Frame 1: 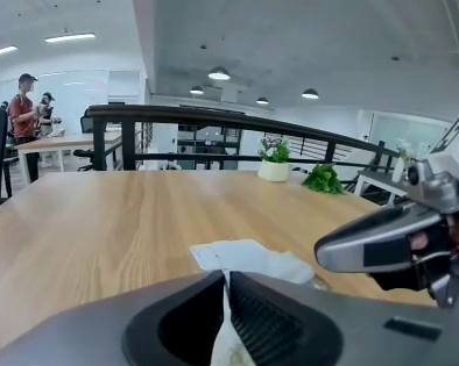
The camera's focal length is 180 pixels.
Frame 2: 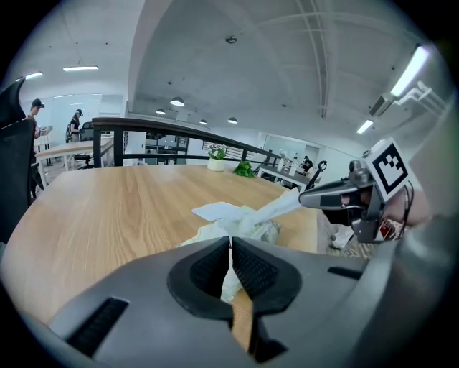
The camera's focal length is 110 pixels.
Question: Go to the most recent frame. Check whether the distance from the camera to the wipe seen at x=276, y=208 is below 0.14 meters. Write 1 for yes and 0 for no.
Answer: 0

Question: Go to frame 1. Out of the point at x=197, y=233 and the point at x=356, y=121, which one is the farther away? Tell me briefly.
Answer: The more distant is the point at x=356, y=121.

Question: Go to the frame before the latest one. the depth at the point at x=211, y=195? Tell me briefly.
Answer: Roughly 0.494 meters from the viewpoint.

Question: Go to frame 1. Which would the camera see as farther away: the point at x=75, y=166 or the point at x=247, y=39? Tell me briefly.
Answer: It would be the point at x=247, y=39.

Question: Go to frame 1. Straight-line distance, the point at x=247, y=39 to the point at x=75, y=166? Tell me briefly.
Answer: About 4.832 meters.

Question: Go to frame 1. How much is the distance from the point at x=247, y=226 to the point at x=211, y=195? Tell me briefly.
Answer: Close to 0.166 meters.

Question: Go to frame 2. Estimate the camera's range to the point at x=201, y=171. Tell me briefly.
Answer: It's 0.644 meters away.

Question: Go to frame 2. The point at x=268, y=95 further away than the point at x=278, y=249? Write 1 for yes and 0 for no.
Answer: 1

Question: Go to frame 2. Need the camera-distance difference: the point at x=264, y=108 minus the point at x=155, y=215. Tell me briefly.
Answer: Just about 4.250 meters.

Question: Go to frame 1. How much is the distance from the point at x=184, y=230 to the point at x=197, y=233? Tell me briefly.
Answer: It's about 0.025 meters.

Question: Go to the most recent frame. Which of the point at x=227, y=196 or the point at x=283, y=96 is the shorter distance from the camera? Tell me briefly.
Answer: Going with the point at x=227, y=196.

